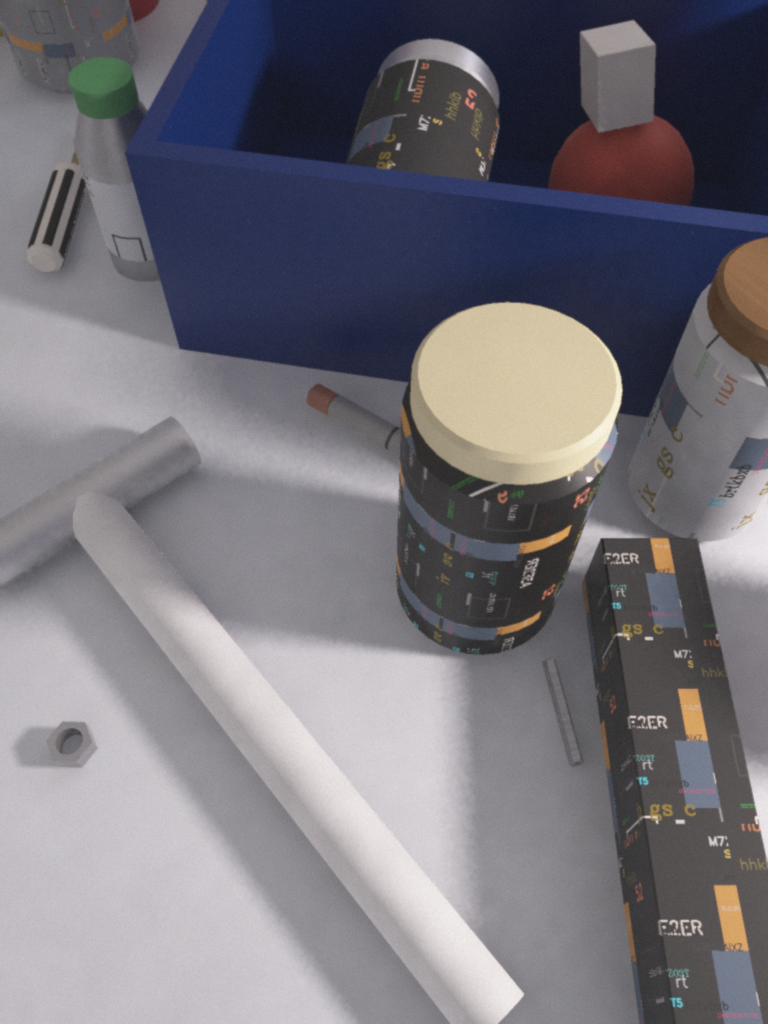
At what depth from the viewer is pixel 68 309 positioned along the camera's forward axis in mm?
489

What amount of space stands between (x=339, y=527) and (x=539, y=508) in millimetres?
154

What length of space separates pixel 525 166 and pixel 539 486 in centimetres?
34.9

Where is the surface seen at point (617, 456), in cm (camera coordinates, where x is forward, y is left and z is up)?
(43.7, -11.5, 2.7)

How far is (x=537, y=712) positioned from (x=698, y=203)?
34.1cm

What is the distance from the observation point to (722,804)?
1.004ft

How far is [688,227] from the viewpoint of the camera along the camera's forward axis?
35.1cm

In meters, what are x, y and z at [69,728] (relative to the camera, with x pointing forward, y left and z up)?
(0.354, 0.126, -0.087)

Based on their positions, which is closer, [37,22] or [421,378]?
[421,378]

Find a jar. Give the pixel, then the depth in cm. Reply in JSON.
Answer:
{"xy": [499, 470], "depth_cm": 26.5}

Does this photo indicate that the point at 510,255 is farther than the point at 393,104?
No

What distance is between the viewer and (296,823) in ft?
1.082

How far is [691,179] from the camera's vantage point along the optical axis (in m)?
0.463

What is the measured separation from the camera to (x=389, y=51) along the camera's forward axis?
51.1 cm

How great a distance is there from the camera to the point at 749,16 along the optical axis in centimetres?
46.0

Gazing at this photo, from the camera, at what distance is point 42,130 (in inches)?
22.62

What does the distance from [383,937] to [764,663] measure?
0.195m
